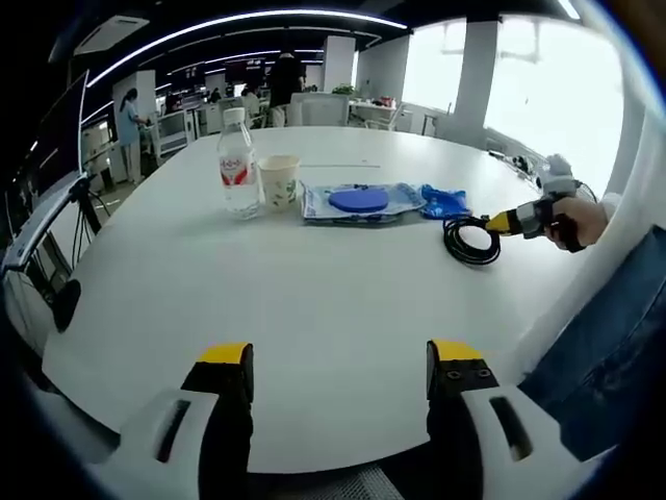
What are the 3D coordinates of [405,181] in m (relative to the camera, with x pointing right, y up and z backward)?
(0.158, 0.162, -0.506)

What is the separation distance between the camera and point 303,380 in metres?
0.164

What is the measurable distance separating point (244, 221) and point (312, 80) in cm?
605.8

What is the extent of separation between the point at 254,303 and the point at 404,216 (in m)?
0.287

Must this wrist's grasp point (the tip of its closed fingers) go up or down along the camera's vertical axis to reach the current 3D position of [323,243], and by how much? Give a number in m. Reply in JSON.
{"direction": "up", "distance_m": 0.057}

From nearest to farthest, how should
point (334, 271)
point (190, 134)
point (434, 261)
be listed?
1. point (334, 271)
2. point (434, 261)
3. point (190, 134)

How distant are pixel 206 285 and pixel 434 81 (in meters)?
4.117

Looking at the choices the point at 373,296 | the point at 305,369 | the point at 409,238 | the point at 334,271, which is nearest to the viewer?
the point at 305,369

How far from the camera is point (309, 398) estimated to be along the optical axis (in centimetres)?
15.2

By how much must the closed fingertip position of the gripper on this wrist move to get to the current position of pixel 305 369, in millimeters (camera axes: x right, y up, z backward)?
(-29, -58, -49)

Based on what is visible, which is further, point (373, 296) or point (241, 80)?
point (241, 80)

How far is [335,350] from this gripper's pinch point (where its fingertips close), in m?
0.080

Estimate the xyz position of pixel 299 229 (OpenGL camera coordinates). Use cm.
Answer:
(-6.2, 2.7, -32.5)

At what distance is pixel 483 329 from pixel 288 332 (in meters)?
0.222

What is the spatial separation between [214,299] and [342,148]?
626 millimetres

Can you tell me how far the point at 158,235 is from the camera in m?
0.288

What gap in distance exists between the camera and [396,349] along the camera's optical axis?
193mm

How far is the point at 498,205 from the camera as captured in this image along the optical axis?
48.6 cm

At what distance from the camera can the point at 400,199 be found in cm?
38.6

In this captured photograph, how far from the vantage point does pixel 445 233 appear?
0.334m

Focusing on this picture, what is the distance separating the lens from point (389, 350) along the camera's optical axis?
19.3 cm

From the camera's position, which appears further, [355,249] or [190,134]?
[190,134]

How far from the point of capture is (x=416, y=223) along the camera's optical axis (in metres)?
0.366

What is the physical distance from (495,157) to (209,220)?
159.4 centimetres

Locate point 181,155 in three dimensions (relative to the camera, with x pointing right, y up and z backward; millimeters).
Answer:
(-622, 360, -637)

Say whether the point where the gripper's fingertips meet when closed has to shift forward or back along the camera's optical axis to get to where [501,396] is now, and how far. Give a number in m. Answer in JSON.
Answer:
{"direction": "back", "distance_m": 0.075}

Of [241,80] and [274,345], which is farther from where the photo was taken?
[241,80]
